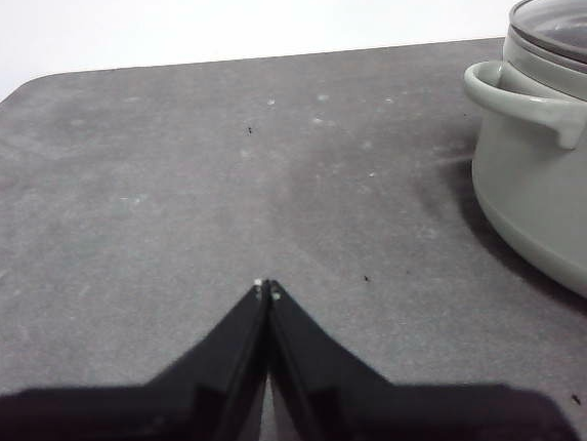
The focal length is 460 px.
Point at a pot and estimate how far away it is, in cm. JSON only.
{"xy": [531, 150], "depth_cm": 25.6}
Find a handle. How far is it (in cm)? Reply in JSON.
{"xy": [562, 115], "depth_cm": 22.3}
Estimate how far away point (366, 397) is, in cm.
5.5
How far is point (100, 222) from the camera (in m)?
0.38
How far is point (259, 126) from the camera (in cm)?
51.9
